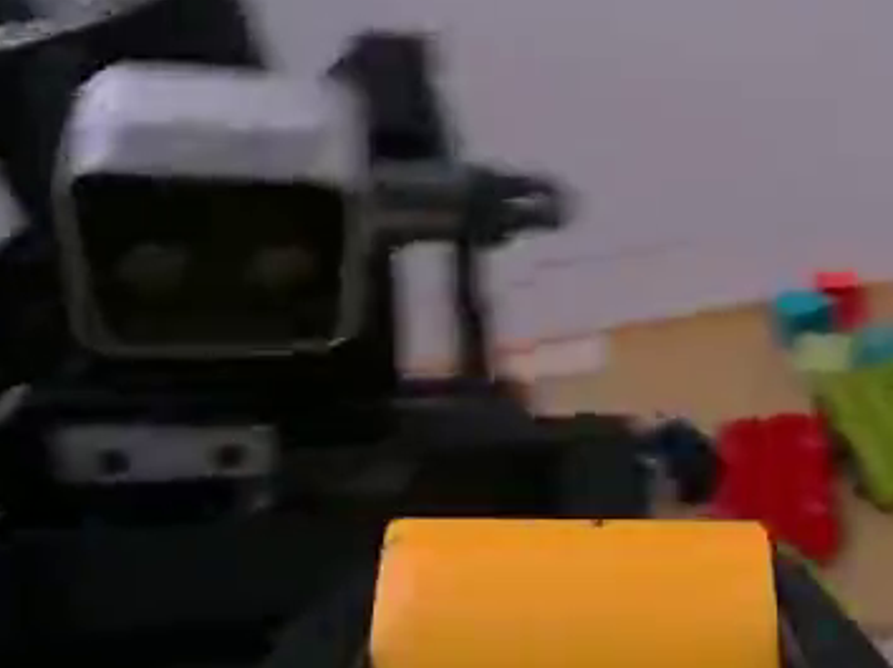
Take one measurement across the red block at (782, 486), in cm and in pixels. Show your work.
Actual span ≈ 5.8 cm
Endpoints: (717, 486), (838, 486)
Span in the image = 838 - 717 = 121 px
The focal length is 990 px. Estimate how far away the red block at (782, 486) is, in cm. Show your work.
Depth = focal length × actual span / span in the image = 990 × 5.8 / 121 = 47.5 cm
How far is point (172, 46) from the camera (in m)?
0.216
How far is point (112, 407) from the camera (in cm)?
18.1
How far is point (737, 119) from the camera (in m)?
0.741
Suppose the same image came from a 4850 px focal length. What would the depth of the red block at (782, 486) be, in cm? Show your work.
Depth = focal length × actual span / span in the image = 4850 × 5.8 / 121 = 232.5 cm
